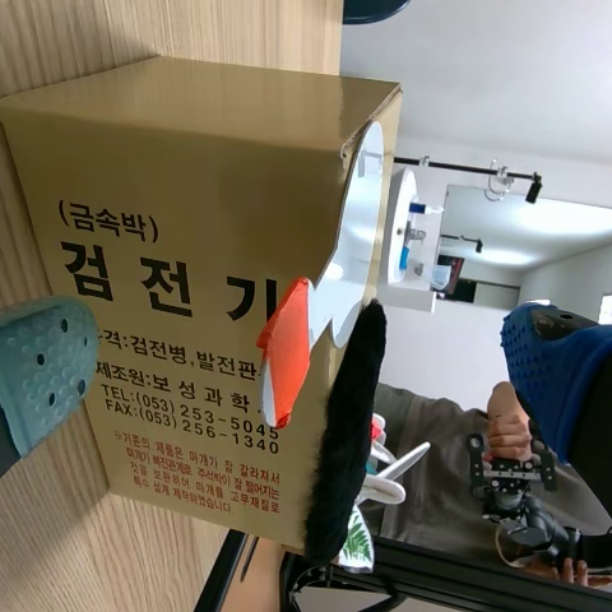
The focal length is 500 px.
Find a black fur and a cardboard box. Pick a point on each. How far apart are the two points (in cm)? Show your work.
Black fur: at (351, 404), depth ≈ 17.9 cm
Cardboard box: at (182, 181), depth ≈ 13.1 cm
Difference in the image plane ≈ 8.2 cm
Depth difference = 17.9 - 13.1 = 4.8 cm
Total distance = √(difference in the image plane² + depth difference²) = √(8.2² + 4.8²) = 9.5 cm
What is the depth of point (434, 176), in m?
2.60
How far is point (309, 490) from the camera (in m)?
0.18
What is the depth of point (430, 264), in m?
2.59
